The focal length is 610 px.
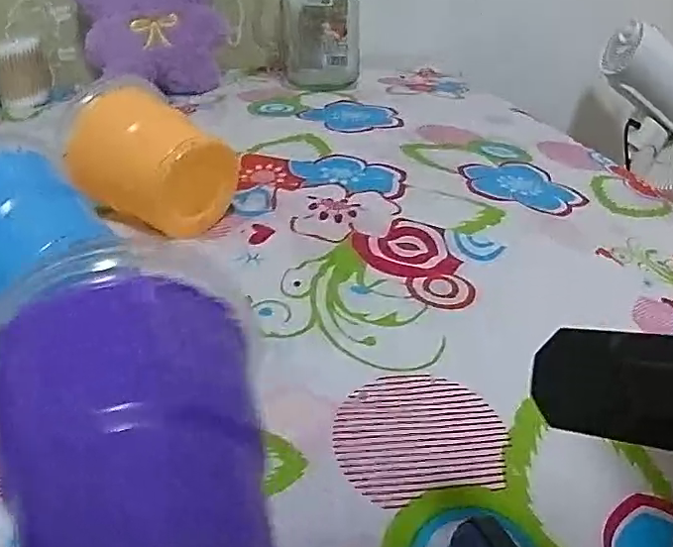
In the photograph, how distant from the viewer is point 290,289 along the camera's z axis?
0.847 feet

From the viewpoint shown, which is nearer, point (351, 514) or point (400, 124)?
point (351, 514)

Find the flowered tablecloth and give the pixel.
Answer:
(410,268)

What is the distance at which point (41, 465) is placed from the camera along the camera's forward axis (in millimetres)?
103

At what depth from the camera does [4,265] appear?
186 millimetres

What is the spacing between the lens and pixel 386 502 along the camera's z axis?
0.164 meters

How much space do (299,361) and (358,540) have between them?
7.9 cm

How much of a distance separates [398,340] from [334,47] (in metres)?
0.405

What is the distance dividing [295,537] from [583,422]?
8.6 centimetres

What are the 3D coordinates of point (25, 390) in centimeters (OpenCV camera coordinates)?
(-6.4, 2.4, 11.3)

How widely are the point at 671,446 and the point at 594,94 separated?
91.8 cm

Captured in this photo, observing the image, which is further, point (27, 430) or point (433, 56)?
point (433, 56)

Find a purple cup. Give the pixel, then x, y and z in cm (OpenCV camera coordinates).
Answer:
(133, 476), at (-3.6, 3.6, 10.0)

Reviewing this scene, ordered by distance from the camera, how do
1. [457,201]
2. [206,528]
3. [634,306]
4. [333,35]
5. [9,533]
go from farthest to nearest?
[333,35]
[457,201]
[634,306]
[9,533]
[206,528]

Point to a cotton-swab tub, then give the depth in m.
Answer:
(21, 74), 0.551 m

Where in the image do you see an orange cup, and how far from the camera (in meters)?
(153,159), 0.273 meters

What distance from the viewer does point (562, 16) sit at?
79.2 centimetres

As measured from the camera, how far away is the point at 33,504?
98 mm

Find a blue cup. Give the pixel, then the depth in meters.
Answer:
[14, 238], 0.189 meters

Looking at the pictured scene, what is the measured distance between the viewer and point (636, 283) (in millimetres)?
278

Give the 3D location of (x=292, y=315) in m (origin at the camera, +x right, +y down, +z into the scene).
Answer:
(-0.017, 0.017, 0.242)

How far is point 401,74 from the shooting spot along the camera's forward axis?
0.665 m
